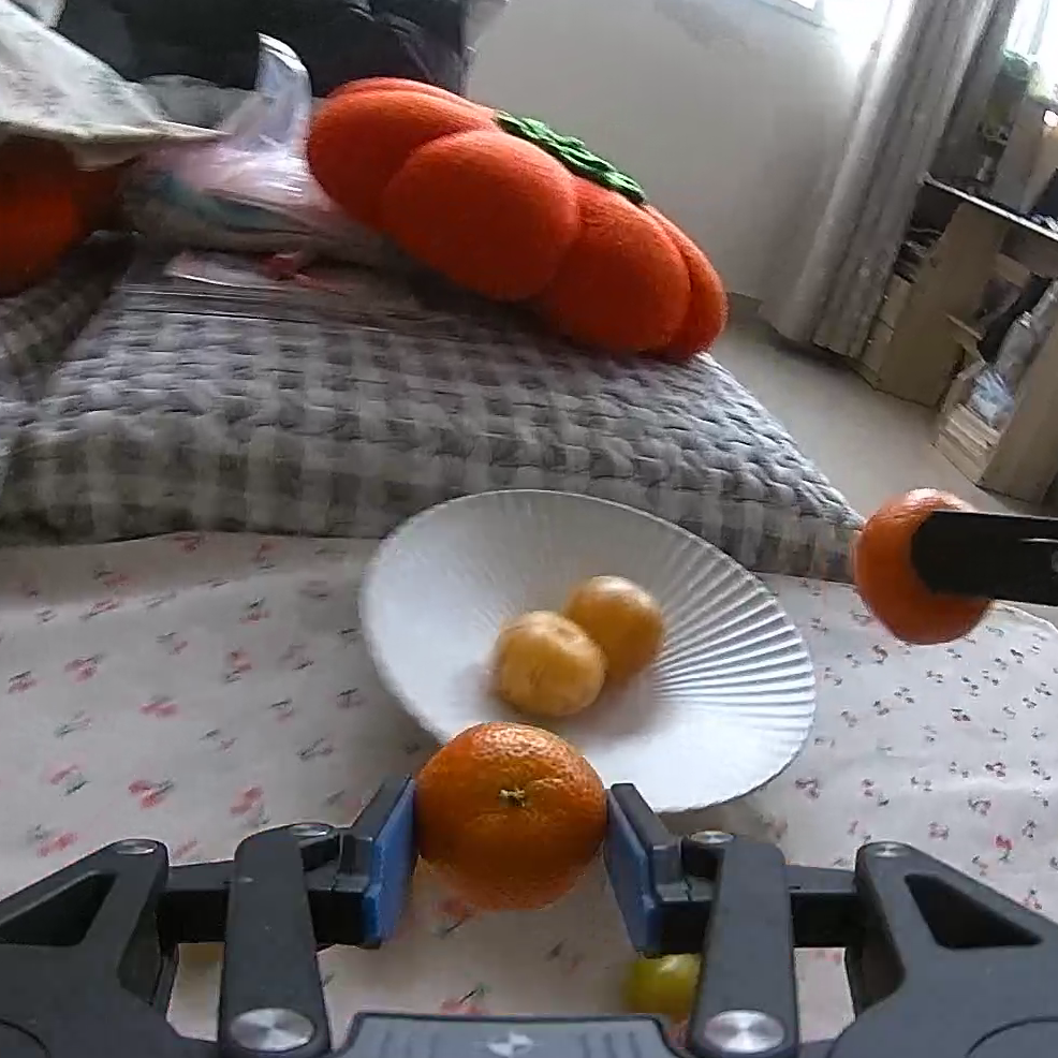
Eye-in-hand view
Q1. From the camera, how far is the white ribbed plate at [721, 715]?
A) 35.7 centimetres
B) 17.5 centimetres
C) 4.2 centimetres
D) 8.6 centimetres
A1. A)

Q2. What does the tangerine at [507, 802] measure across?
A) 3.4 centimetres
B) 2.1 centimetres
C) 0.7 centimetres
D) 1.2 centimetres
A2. A)

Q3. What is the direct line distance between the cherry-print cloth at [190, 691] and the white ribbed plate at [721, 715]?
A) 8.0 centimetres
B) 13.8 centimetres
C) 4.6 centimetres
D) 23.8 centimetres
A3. D)

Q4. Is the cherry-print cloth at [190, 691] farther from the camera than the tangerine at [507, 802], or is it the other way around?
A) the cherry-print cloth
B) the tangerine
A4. A)

